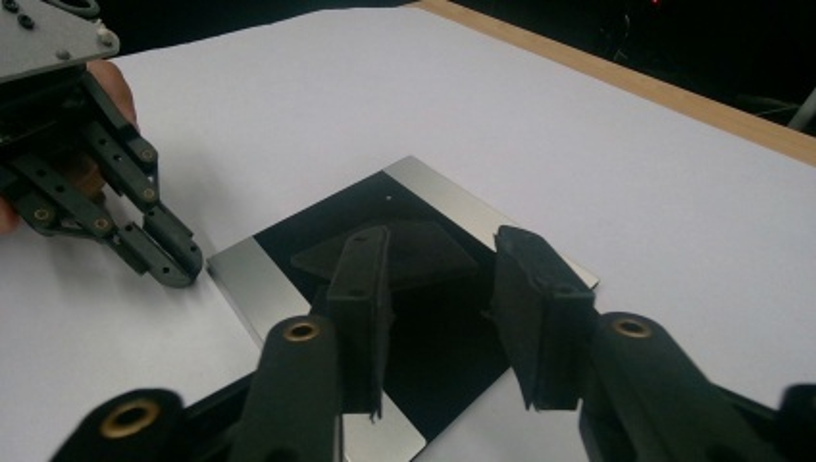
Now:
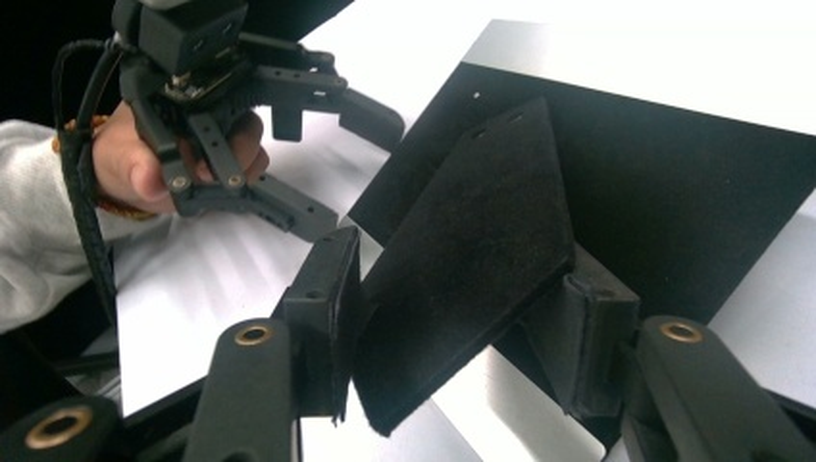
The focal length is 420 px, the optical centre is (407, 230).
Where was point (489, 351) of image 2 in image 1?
hidden
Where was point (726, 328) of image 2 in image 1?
hidden
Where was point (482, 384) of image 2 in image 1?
hidden
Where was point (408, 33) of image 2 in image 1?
[340, 71]
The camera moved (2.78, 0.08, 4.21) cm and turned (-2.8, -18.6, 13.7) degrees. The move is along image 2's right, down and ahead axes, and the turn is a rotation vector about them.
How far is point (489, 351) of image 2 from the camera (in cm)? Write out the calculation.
Same point in image 1: hidden, so can't triangulate
Depth by eye ≈ 15.7 cm
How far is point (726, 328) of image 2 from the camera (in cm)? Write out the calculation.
Same point in image 1: hidden, so can't triangulate
Depth by eye ≈ 13.0 cm
